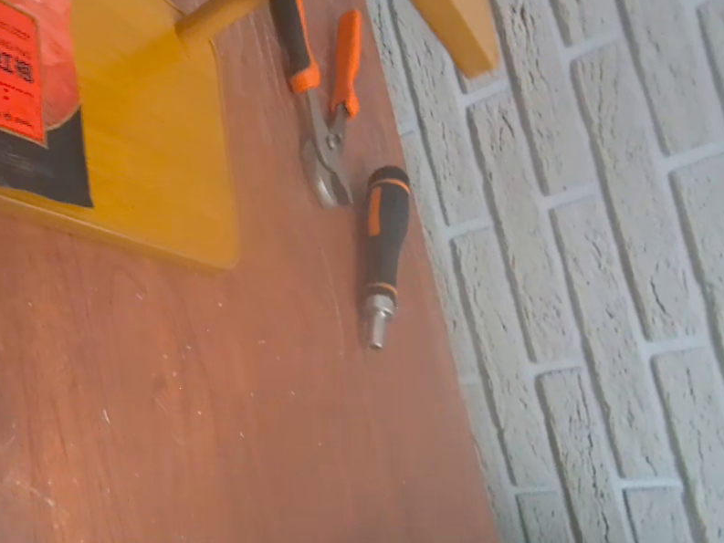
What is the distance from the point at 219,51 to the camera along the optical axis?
14.74 inches

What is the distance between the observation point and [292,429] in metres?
0.351

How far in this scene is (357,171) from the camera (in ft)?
1.774

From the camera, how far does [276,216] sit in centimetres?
39.2

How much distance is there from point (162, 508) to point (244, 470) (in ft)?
0.207

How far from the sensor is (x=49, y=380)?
0.200m

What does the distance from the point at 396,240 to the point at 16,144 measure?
34.0 centimetres

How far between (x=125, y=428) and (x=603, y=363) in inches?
21.60

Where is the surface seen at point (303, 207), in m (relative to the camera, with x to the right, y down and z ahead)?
(-0.042, -0.040, 0.429)

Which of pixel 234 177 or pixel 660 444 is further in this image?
pixel 660 444

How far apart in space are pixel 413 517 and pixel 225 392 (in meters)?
0.233

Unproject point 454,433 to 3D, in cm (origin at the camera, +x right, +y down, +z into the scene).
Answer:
(7.5, 13.9, 60.8)

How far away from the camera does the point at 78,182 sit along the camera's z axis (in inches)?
8.71

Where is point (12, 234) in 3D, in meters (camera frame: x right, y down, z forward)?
(-0.125, -0.013, 0.199)

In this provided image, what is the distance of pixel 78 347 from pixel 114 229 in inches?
1.95

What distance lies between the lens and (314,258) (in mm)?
426

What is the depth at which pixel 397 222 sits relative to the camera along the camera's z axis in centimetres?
50.9

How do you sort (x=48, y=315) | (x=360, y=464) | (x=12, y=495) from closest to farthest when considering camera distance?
(x=12, y=495), (x=48, y=315), (x=360, y=464)

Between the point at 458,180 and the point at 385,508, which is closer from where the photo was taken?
the point at 385,508

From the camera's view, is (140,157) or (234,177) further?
(234,177)

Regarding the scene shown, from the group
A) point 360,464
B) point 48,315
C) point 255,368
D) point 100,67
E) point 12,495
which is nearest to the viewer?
point 12,495

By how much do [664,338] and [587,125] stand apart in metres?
0.195

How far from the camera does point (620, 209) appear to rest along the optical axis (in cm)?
67.6
